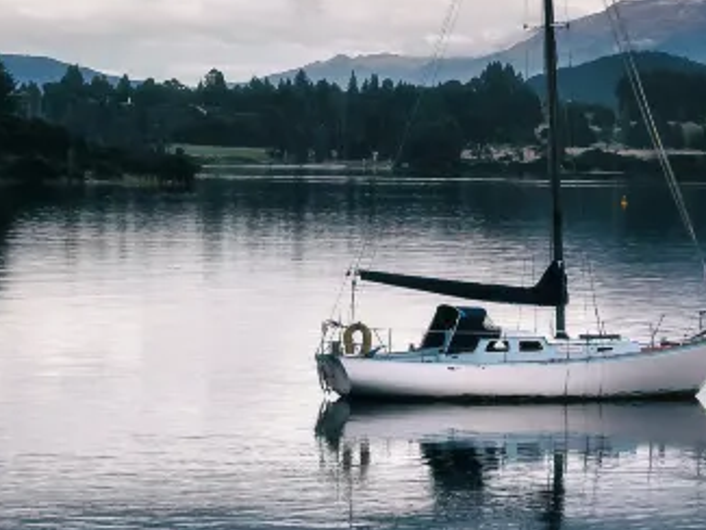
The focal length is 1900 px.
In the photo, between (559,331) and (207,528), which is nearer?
(207,528)

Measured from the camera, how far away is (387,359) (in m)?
74.0

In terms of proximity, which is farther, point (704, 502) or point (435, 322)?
point (435, 322)

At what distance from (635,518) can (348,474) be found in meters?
10.5

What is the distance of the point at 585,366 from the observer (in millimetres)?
74928

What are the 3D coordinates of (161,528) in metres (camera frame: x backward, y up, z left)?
(-55.27, -7.63, 5.53)

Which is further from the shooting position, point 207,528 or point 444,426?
point 444,426

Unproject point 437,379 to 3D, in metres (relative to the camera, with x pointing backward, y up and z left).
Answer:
(-74.72, -4.47, -3.32)

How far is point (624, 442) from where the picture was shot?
70.8m

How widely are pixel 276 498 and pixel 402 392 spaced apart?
15.8 meters

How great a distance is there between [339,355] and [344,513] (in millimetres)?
17042

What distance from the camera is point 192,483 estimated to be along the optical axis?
62324 millimetres

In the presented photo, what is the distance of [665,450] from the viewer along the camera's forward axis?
228ft

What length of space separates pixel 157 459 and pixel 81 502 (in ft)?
26.4

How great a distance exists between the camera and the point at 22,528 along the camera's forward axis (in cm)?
5516

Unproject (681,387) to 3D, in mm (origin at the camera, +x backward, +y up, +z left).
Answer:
(-78556, -5046, -13491)

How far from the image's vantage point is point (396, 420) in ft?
244

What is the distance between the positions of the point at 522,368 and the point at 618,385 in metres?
4.73

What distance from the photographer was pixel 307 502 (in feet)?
196

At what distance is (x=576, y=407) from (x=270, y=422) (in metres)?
12.4

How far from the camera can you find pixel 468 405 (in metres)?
76.6
